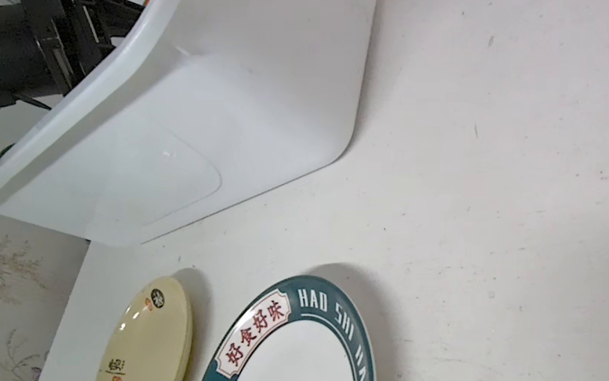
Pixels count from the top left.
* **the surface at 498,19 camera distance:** 32.2 centimetres
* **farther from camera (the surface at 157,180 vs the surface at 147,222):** the surface at 147,222
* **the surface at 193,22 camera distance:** 30.5 centimetres
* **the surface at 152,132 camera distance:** 38.0 centimetres
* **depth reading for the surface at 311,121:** 36.0 centimetres
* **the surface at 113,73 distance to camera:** 31.4 centimetres
